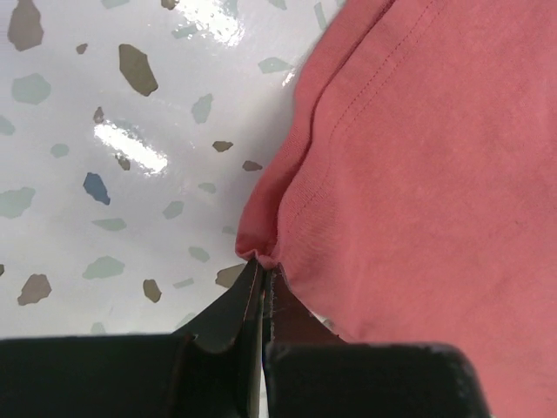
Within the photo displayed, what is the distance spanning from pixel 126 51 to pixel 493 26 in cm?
16.5

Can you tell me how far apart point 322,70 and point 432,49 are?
0.174 feet

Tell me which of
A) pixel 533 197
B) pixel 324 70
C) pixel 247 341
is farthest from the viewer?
pixel 533 197

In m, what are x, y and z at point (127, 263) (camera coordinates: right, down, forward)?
(-0.078, 0.026, 0.169)

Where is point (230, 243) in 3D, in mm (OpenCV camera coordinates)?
(-27, 16, 173)

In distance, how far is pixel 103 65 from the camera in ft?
0.458

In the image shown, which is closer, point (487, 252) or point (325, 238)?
point (325, 238)

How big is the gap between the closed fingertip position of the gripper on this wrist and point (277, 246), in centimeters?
1.4

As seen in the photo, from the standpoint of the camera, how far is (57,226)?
0.158 metres

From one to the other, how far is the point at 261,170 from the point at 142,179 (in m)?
0.056

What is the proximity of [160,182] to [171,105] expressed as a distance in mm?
35

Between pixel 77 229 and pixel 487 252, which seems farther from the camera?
pixel 487 252

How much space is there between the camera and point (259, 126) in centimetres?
15.6

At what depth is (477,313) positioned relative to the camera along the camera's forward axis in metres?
0.205

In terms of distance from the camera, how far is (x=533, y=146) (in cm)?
17.7

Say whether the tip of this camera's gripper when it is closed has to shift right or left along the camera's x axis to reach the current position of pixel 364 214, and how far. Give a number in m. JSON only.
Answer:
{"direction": "right", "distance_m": 0.049}

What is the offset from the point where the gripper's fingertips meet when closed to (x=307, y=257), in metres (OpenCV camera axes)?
(0.020, -0.002, 0.018)

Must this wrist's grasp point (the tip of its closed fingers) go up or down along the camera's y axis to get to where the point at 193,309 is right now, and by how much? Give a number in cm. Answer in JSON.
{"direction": "down", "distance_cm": 2.8}

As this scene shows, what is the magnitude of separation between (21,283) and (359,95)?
0.186 m

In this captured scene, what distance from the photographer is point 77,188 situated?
0.154m

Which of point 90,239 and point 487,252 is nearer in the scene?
point 90,239

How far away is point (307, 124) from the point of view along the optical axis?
154 mm

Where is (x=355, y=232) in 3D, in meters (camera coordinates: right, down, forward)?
(0.037, 0.011, 0.174)

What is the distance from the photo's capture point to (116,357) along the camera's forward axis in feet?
0.106

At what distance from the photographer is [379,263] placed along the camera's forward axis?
0.606ft

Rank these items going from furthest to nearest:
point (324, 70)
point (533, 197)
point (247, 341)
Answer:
point (533, 197) > point (324, 70) > point (247, 341)

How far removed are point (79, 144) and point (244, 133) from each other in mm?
73
